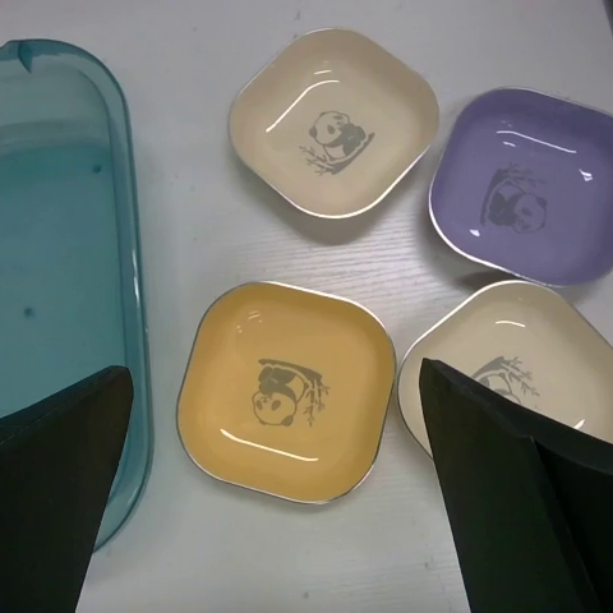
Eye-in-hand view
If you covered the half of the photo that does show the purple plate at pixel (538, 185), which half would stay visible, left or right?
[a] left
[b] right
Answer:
[a] left
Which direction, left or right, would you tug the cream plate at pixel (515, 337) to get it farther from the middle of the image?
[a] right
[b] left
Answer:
[a] right
